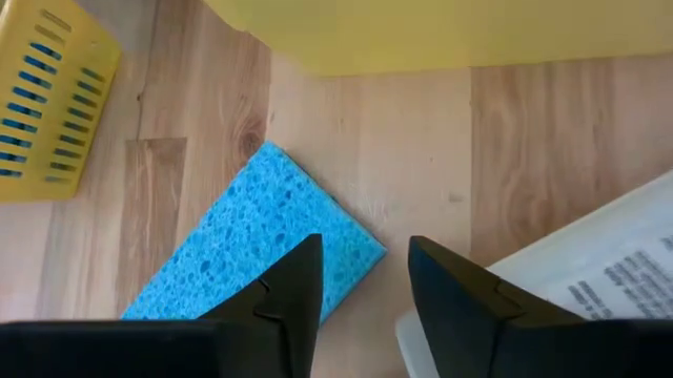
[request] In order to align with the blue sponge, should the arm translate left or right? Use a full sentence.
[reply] To line up with the blue sponge, the gripper must shift left.
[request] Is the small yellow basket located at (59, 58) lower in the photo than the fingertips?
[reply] No.
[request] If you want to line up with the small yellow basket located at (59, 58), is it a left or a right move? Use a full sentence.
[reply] Horizontally, the small yellow basket is offset from the gripper to the left.
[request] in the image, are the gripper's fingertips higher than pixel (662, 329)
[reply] Yes.
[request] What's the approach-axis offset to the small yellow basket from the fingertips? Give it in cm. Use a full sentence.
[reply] Moving straight along its axis, the tool tip reaches the level of the small yellow basket after 7.1 centimetres.
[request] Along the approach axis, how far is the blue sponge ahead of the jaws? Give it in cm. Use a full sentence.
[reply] Counting only the direction the gripper points, the blue sponge is ahead of the jaw tips by 2.9 centimetres.
